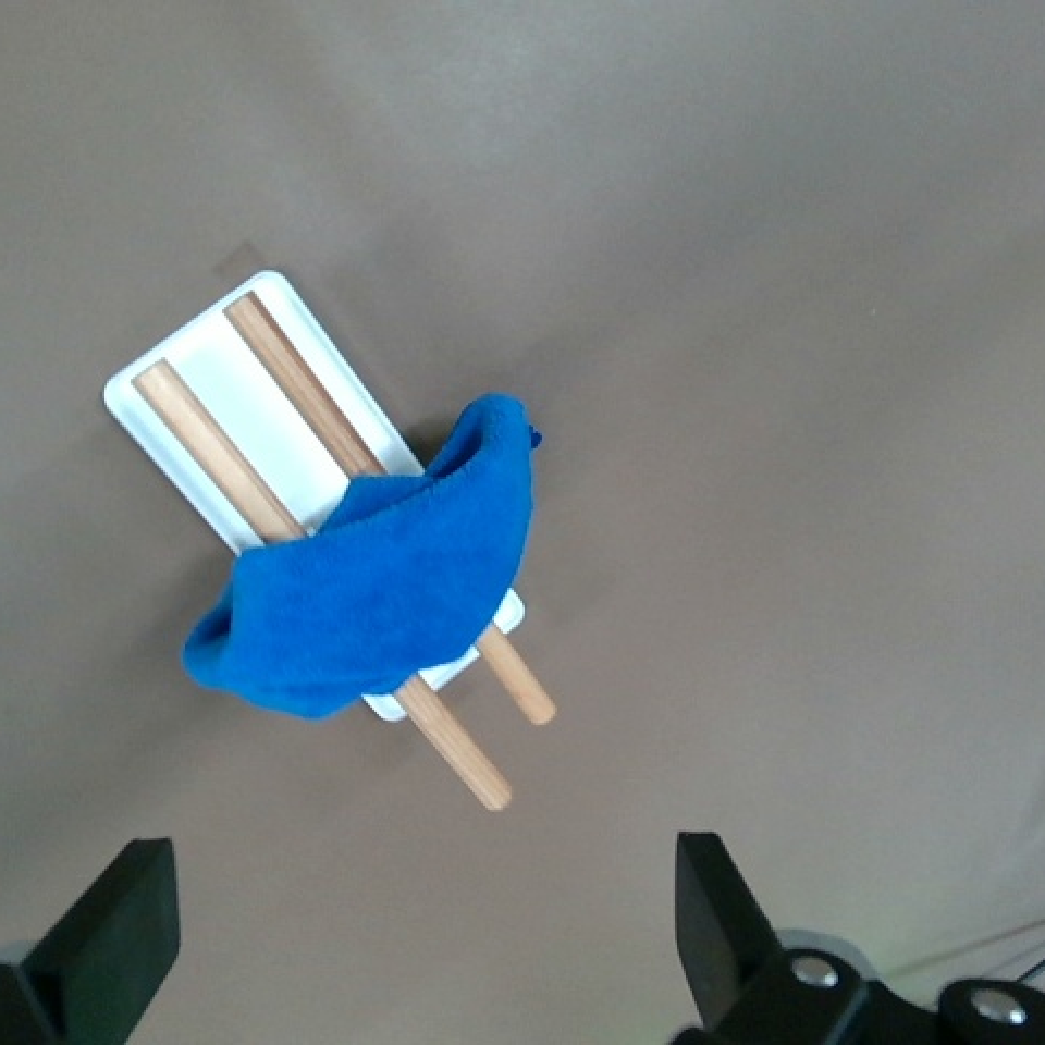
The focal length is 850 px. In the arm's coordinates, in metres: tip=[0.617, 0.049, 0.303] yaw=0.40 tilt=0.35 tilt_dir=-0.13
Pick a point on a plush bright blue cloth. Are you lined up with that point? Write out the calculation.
Plush bright blue cloth: at (329, 619)
Going straight down, the gripper lands at: (328, 605)
Gap right in the image ≈ 0.000 m
Gap up in the image ≈ -0.005 m
Image right, in the arm's axes = (cos(yaw), sin(yaw)) = (cos(0.40), sin(0.40)) = (0.921, 0.389)
Image up, in the arm's axes = (-sin(yaw), cos(yaw)) = (-0.389, 0.921)
Move = gap right × image right + gap up × image up = 0.000 × (0.921, 0.389) + (-0.005) × (-0.389, 0.921) = (0.002, -0.005) m
New position = tip + move = (0.617, 0.049) + (0.002, -0.005) = (0.619, 0.044) m
Distance to move = √(0.002² + (-0.005)²) = 0.005 m
Lined up (within 0.02 m)? 0.005 < 0.02, so yes
